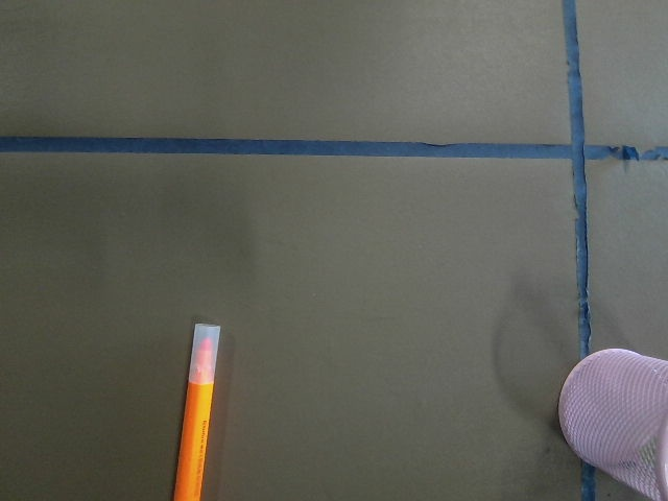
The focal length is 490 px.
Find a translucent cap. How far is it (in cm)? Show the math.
Pixel: (207, 334)
Edge pixels: (200, 383), (208, 324)
Size in pixels = sqrt((208 - 200)^2 + (383 - 324)^2) = 60 px
Actual size: about 3.7 cm
Distance = focal length * actual size / size in pixels = 490 * 3.7 / 60 = 30.2 cm
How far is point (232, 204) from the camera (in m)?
0.320
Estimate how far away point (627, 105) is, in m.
0.347
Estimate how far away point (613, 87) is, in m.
0.347
